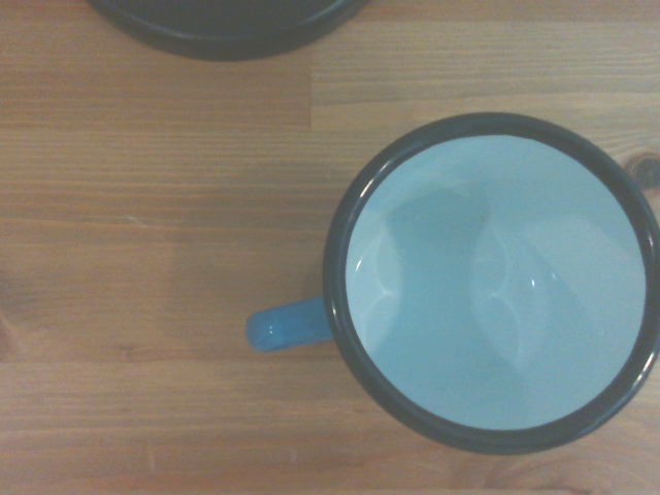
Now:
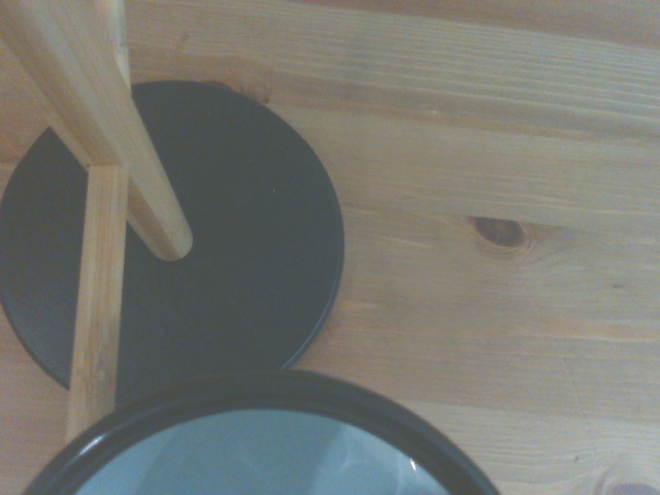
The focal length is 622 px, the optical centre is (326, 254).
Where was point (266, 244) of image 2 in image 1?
out of view
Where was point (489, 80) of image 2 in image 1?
out of view
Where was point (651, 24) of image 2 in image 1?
out of view
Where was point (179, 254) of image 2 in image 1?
out of view
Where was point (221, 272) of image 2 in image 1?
out of view
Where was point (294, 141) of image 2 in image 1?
out of view
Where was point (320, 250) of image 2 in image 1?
out of view
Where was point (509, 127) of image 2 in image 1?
out of view
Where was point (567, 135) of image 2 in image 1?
out of view
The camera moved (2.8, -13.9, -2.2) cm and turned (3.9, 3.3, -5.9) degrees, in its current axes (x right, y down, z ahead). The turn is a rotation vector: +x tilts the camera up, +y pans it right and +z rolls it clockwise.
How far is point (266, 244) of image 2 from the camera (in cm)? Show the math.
Same point in image 1: out of view, so can't triangulate
Estimated depth ≈ 28.9 cm
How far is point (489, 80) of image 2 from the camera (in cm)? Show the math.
Same point in image 1: out of view, so can't triangulate
Estimated depth ≈ 32.8 cm
